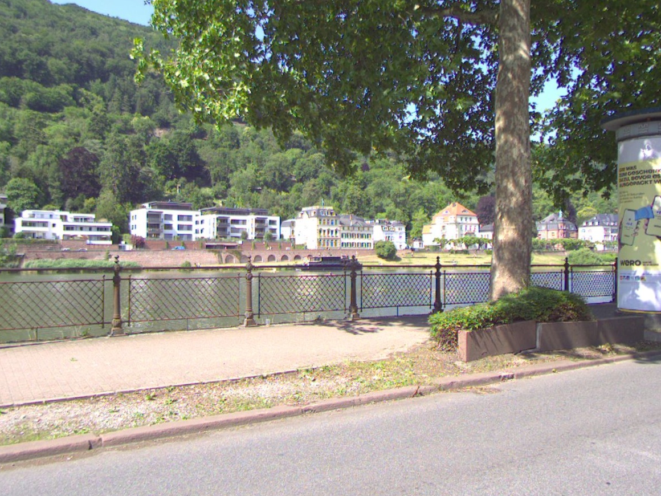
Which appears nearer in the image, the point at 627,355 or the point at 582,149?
the point at 627,355

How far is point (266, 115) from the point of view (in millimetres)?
10229

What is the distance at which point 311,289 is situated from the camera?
11360 millimetres

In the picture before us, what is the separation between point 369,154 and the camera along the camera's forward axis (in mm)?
18633

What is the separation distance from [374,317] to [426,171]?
29.4 ft

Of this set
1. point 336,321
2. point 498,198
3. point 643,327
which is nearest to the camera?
point 498,198

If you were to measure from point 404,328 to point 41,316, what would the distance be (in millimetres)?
6059

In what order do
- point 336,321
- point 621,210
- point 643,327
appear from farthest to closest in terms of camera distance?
point 621,210 → point 643,327 → point 336,321

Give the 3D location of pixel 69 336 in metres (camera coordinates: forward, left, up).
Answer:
(8.38, 4.06, -1.33)

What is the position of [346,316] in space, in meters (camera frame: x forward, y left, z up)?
(11.63, -0.29, -1.34)

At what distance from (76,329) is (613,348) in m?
8.64

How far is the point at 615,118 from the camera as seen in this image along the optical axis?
12626 millimetres

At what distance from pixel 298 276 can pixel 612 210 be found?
22.5 ft

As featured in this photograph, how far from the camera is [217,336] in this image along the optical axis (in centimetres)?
896

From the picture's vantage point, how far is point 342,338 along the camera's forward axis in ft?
29.5

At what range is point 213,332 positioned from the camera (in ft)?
30.3

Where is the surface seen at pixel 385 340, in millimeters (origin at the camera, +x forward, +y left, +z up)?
(8822, -827, -1378)

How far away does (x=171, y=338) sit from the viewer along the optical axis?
341 inches

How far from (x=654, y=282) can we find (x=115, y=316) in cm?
1047

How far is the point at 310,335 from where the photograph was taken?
924 cm

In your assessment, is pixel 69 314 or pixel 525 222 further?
pixel 525 222

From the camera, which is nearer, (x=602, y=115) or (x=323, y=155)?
(x=323, y=155)

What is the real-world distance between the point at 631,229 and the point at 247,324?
8139mm
